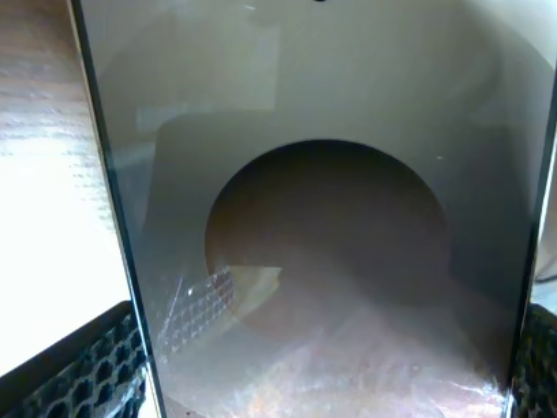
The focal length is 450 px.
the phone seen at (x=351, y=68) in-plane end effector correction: right 0.2 inches, then up 2.2 inches
